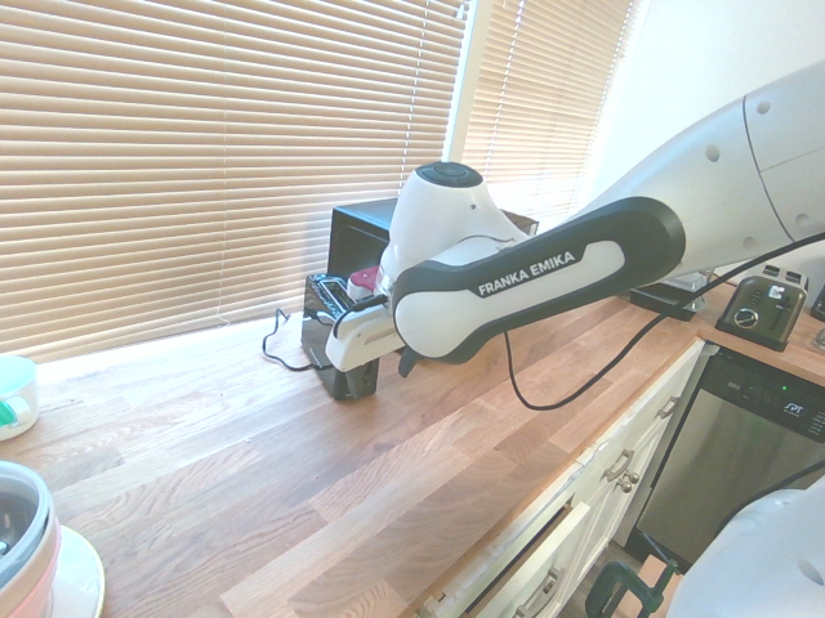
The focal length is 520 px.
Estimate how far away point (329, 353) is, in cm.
61.9
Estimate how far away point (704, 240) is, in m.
0.344
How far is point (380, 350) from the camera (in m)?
0.646
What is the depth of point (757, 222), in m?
0.331
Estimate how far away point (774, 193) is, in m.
0.330
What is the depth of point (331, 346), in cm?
61.1
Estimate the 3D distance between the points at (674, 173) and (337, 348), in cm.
39.3
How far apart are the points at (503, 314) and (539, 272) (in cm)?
4.9
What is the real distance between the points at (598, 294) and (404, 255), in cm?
23.2
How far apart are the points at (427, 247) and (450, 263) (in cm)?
7.6
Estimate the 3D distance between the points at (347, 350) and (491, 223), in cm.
22.2
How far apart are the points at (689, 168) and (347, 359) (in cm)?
40.5
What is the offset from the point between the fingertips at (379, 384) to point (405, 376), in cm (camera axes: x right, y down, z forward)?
3.7, -0.9, 1.5
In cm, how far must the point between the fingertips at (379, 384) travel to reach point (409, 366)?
5.0
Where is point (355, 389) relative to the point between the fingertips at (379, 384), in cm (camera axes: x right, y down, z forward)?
-3.0, 0.0, -4.9
